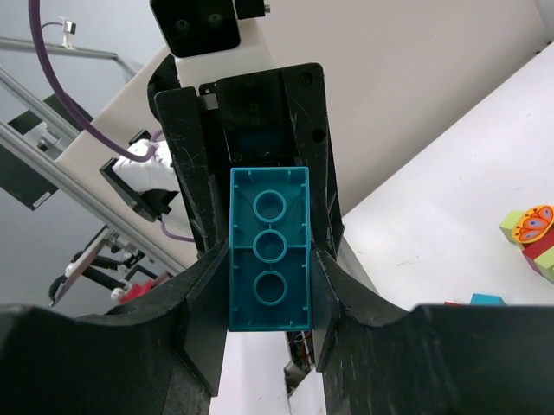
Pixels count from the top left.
A lid slides in horizontally and hides the teal blue rectangular plastic brick at (270, 233) only after hiding the pale green brick at (512, 218). From which side of the image does it enter: left or right? Answer in JSON.
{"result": "right"}
If an editor dragged the two together until they overlapped, respecting occlusion by depth, which of the teal blue rectangular plastic brick at (270, 233) or the pale green brick at (512, 218) would stay fully visible? Answer in JSON.
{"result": "the teal blue rectangular plastic brick"}
Which vertical line of a 3x3 composition grid lies farther from the pale green brick at (512, 218): left or right? Answer in JSON.
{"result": "left"}
Which fits the blank to make this false, closer to or farther from: 'the teal blue rectangular plastic brick at (270, 233) is ___ the camera than the pale green brick at (512, 218)'? Answer in JSON.
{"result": "farther from"}
